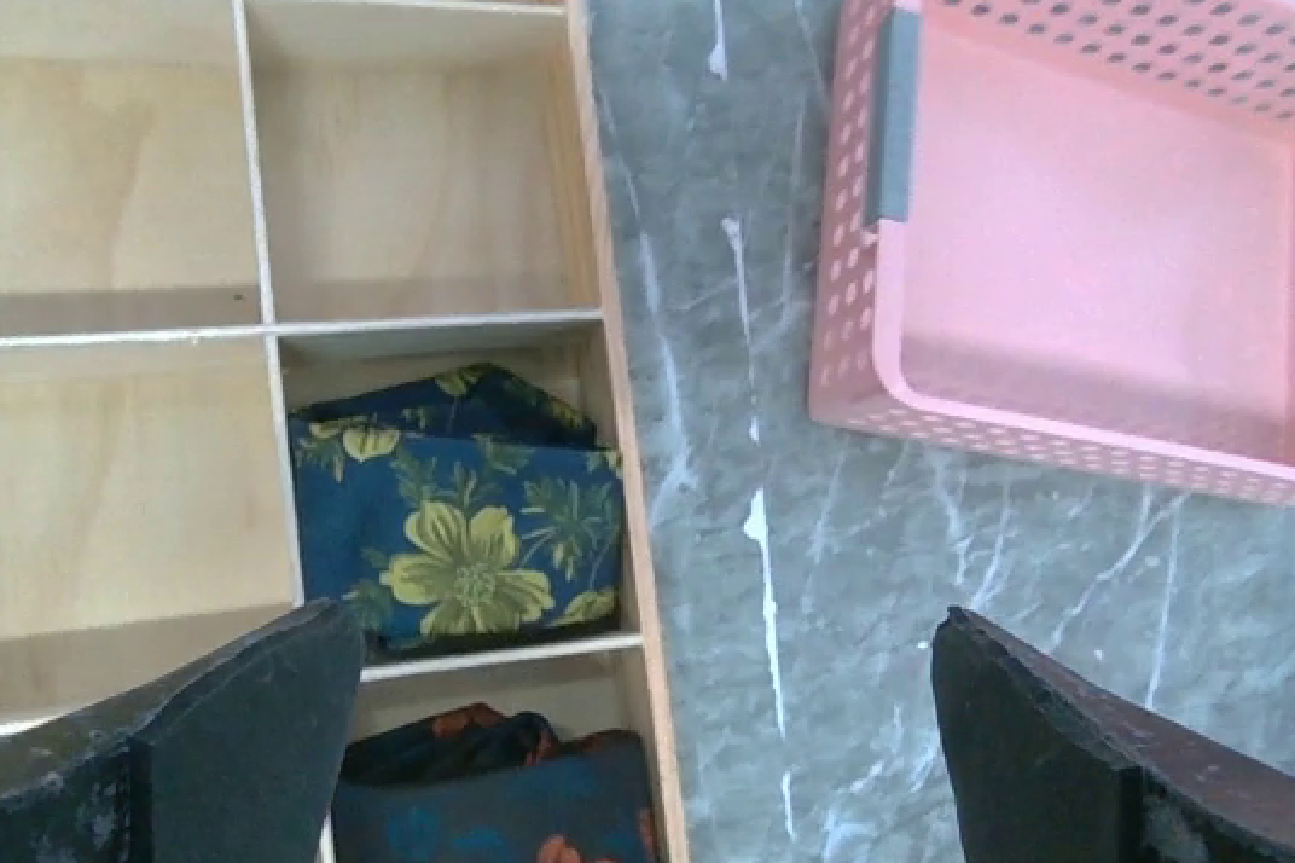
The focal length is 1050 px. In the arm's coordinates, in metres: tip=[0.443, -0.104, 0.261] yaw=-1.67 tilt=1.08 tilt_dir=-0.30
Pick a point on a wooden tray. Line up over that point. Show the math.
Wooden tray: at (126, 180)
Spot straight below the gripper: (449, 646)
Offset right in the image ~ -0.110 m
Offset up in the image ~ 0.155 m
Image right, in the arm's axes = (cos(yaw), sin(yaw)) = (cos(-1.67), sin(-1.67)) = (-0.099, -0.995)
Image up, in the arm's axes = (-sin(yaw), cos(yaw)) = (0.995, -0.099)
Move = offset right * image right + offset up * image up = -0.110 * (-0.099, -0.995) + 0.155 * (0.995, -0.099) = (0.165, 0.094) m
Goal = tip + move = (0.443, -0.104) + (0.165, 0.094) = (0.608, -0.010) m
Length of the move = sqrt(0.165**2 + 0.094**2) = 0.190 m
Lined up to begin with (within 0.02 m)? 0.190 >= 0.02, so no
